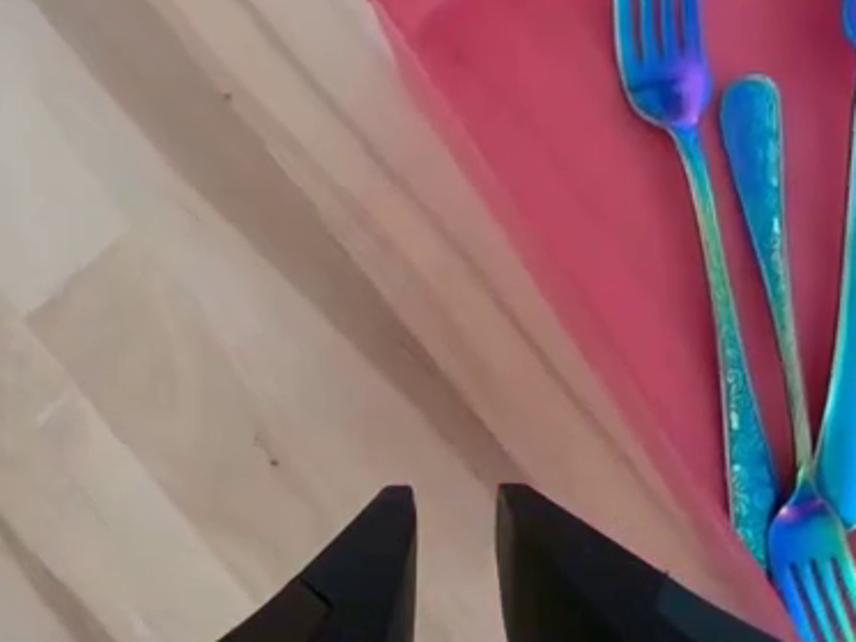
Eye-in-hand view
Tell me if the tool tip is pointed at the blue forks at <728, 318> with no more than 4.7 cm of miss. Answer yes or no.
Answer: no
how far in front of the tool tip is the red tray at <493, 58>, along the approach
Report lengths in centimeters.
Answer: 14.7 cm
Does the TCP fall short of the blue forks at <728, 318> after 20 cm along its heading? Answer yes or no.
Answer: no
